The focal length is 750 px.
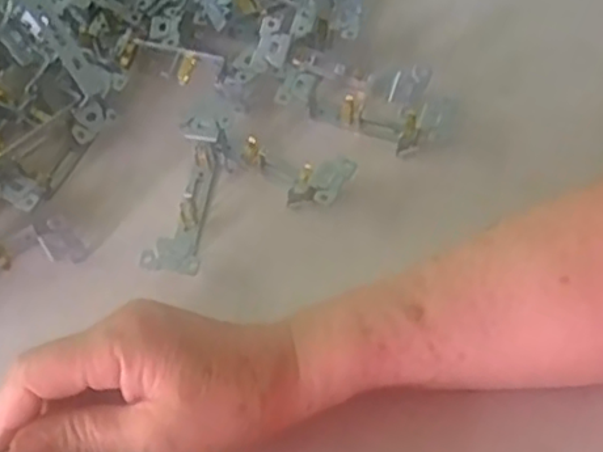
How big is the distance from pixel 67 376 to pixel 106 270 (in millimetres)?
120

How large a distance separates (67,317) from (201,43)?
8.18 inches

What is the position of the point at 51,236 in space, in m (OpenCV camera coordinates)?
(-0.138, 0.006, 0.418)

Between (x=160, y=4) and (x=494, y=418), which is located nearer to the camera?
(x=494, y=418)

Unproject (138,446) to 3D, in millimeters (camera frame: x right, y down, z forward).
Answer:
(-69, 93, 313)

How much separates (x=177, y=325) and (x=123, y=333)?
24mm

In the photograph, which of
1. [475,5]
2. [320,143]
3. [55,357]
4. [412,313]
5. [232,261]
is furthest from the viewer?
[475,5]

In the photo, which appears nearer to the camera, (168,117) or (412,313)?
(412,313)

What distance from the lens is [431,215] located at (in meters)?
0.445

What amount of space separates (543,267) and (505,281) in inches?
0.71

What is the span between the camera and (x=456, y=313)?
0.344 meters

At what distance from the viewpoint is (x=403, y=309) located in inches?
13.67

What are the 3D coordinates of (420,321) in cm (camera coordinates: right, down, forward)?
(5.5, 4.4, 34.6)

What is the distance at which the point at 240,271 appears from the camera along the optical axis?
0.420m

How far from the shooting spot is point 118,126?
0.472 meters

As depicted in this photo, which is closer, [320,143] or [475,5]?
[320,143]

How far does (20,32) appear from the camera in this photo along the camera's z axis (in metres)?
0.449

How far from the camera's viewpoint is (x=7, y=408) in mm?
319

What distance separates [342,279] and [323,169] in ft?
0.215

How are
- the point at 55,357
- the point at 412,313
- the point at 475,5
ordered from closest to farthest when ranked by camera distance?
the point at 55,357, the point at 412,313, the point at 475,5

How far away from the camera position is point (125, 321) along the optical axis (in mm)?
320

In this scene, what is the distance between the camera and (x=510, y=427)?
0.370 metres
